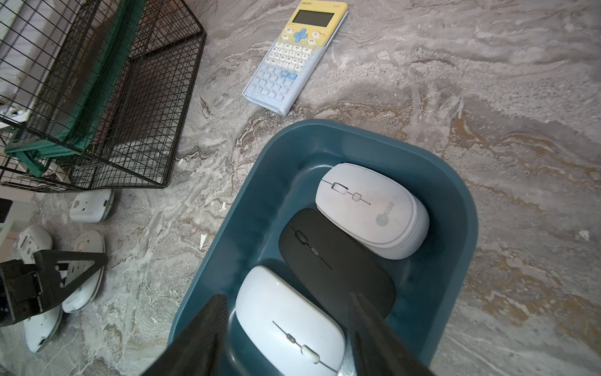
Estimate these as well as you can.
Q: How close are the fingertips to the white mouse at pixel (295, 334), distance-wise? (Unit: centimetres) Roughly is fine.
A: 10 cm
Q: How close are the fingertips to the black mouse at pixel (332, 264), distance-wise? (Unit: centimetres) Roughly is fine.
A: 10 cm
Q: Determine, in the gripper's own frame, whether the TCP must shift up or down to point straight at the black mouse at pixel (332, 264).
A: down
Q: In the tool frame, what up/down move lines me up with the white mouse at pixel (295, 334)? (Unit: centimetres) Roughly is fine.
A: 10 cm down
